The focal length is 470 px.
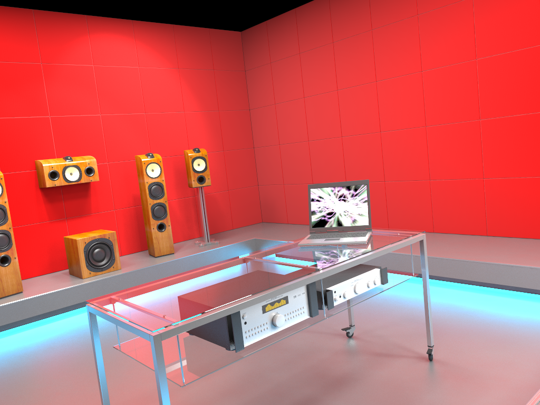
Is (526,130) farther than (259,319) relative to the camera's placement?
Yes

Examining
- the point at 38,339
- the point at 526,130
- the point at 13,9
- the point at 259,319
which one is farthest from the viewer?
the point at 13,9

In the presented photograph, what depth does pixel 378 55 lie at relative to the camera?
4.58 meters

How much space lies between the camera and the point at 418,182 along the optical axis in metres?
4.46

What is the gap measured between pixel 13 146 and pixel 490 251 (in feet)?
13.8

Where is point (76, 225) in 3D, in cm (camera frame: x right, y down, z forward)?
(-194, 23, 468)

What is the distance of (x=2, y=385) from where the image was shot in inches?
108

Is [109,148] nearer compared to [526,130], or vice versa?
[526,130]

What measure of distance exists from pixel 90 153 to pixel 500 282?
3.89 metres

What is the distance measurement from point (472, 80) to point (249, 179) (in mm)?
3050

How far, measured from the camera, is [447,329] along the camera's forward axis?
2.83 meters

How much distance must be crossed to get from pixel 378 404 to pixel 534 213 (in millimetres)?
2438

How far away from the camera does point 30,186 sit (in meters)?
4.40

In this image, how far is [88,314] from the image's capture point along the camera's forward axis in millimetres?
1803

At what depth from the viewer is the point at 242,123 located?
19.9ft

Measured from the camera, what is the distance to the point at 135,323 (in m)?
1.48

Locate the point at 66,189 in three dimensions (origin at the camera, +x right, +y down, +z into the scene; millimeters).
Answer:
(-2007, -128, 4616)

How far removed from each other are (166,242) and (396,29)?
305cm

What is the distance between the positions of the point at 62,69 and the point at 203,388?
11.6 ft

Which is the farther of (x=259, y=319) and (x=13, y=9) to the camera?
(x=13, y=9)

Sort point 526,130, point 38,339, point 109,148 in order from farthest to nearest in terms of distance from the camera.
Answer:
point 109,148, point 526,130, point 38,339

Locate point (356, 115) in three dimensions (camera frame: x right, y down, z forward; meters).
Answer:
(0.90, -0.91, 4.88)

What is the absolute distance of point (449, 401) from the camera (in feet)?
6.80
